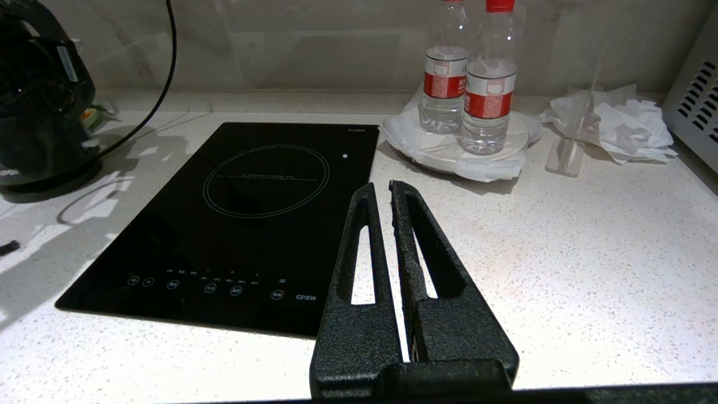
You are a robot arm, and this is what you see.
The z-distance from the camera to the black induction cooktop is 45.7 cm.
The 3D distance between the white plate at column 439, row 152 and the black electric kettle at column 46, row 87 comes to 53.6 cm.
